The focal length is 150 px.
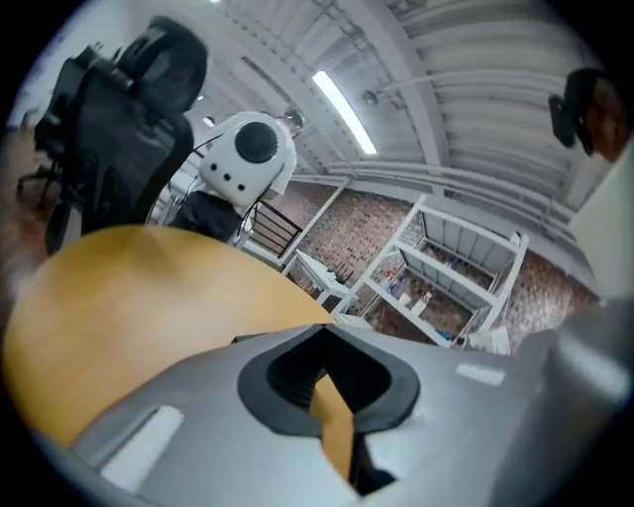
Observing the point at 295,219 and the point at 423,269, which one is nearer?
the point at 423,269

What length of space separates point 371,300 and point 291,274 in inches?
66.96

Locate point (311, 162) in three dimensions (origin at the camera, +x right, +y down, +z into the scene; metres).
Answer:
(-0.216, -2.570, 3.848)

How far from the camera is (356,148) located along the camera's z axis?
2534 mm

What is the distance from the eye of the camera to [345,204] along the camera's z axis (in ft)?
9.24

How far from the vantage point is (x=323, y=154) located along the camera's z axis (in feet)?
11.16

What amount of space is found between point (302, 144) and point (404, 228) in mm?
3724

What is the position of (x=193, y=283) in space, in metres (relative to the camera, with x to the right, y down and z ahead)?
(-0.332, 0.081, 0.324)

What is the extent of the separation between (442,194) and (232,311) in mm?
2471

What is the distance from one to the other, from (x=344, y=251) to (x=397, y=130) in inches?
78.46

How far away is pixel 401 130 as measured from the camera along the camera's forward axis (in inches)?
61.72

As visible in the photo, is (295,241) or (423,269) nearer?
(423,269)

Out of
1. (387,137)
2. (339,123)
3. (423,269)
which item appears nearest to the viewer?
(423,269)

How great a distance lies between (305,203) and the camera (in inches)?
149.15

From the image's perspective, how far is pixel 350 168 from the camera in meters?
2.66

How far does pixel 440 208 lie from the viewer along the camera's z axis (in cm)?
162.7

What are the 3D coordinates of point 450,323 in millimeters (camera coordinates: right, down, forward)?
(1271, 681, 1093)

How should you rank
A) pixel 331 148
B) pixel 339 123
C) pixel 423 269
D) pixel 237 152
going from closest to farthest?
pixel 237 152, pixel 423 269, pixel 339 123, pixel 331 148

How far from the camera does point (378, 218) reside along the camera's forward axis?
2.19 meters

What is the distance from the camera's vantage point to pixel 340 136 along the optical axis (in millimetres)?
2418

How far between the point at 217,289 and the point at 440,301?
1791mm

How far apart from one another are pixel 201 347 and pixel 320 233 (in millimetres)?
2745

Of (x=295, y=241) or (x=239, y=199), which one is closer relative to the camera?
(x=239, y=199)
